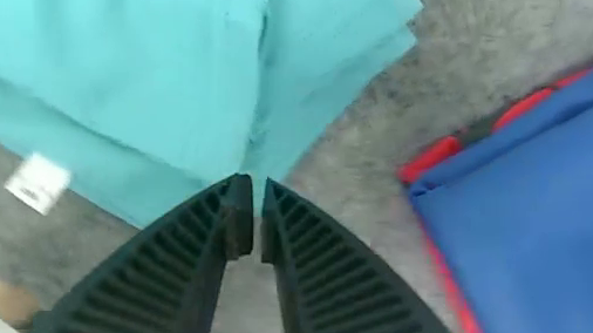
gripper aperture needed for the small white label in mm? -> 17
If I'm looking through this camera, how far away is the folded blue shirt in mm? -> 205
